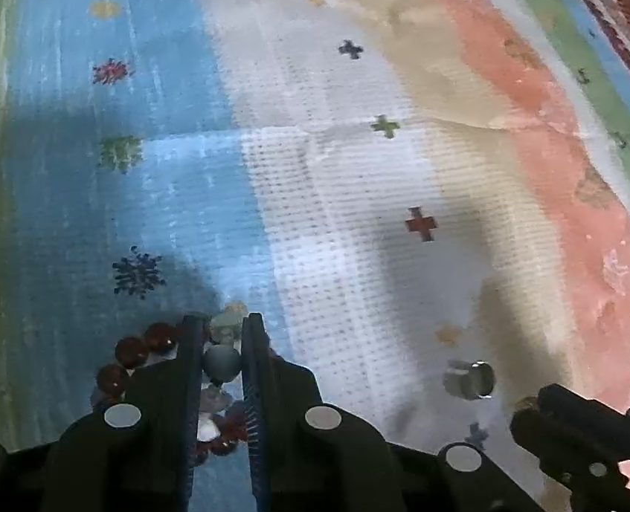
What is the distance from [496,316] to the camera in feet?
0.80

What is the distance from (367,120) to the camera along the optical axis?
0.831 feet

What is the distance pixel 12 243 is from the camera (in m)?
0.17

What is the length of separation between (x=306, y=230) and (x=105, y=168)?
0.325 ft

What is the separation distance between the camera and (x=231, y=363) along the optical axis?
0.393ft

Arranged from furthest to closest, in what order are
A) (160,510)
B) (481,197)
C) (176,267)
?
(481,197)
(176,267)
(160,510)

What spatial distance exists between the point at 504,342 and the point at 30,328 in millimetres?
237

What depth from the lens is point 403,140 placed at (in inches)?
10.10

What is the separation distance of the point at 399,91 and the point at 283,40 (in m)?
0.08

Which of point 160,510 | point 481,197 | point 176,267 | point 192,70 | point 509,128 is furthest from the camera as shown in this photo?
point 509,128

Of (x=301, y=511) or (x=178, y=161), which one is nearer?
(x=301, y=511)

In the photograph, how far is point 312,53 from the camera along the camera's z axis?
0.26 m

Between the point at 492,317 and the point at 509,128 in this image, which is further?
the point at 509,128

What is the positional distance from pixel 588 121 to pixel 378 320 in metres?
0.33

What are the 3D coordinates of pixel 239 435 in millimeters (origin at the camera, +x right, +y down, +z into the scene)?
(-28, 74, 176)

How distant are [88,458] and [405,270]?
7.30 inches

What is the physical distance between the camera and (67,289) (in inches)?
6.69

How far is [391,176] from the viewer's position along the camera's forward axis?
0.25 metres

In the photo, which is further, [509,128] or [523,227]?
[509,128]

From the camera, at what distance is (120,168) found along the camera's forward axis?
19.5 centimetres

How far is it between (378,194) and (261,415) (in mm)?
171

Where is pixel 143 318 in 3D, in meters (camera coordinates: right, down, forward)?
(-0.070, 0.027, 0.178)

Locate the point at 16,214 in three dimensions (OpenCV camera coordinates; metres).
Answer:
(-0.131, -0.017, 0.170)
